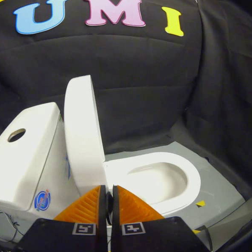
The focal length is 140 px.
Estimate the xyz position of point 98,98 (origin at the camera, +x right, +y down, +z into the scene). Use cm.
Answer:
(-16.5, -19.4, 83.3)

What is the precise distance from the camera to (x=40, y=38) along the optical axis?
48.1 cm

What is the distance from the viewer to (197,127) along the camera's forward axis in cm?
120.2

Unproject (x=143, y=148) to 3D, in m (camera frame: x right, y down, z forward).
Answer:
(0.158, 0.224, 1.222)

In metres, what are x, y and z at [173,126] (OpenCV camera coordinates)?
(0.470, -0.002, 1.317)

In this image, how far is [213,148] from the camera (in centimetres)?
111.4

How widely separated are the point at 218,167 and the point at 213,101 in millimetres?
672

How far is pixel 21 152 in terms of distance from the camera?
17.2cm

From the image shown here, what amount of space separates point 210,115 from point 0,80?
1.576 metres

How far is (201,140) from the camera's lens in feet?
3.949

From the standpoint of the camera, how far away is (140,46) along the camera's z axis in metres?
0.706

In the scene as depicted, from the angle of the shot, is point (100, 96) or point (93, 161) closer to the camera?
point (93, 161)

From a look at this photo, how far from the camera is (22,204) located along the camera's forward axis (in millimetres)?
109

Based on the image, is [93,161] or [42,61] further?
[42,61]

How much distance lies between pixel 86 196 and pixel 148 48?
35.26 inches

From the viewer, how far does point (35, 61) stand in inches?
21.57

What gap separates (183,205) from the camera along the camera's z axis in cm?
40.4

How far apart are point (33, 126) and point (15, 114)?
666mm

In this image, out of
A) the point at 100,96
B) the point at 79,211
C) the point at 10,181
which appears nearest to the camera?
the point at 79,211

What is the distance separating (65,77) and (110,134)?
0.575m

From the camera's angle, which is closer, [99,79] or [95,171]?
[95,171]

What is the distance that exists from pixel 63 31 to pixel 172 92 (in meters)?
0.886

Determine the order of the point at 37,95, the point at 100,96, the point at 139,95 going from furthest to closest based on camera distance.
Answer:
the point at 139,95, the point at 100,96, the point at 37,95
